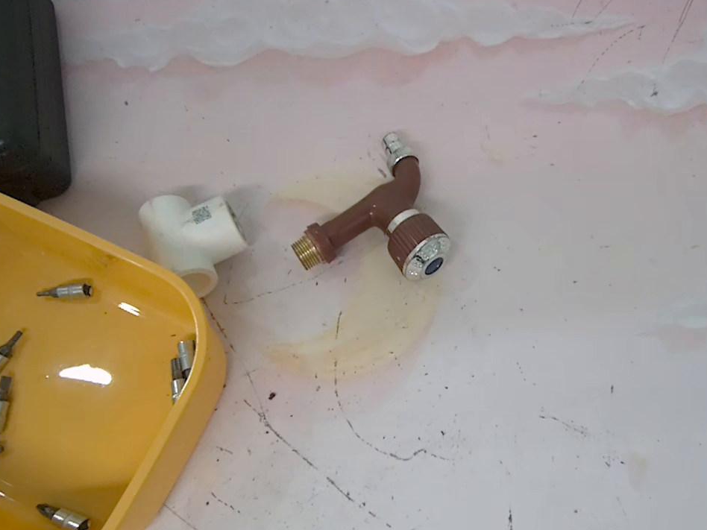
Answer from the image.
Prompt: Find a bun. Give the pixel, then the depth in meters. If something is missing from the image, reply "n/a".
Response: n/a

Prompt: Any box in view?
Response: Yes

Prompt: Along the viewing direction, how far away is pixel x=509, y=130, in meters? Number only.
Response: 0.389

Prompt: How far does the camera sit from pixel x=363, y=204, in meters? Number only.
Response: 0.354

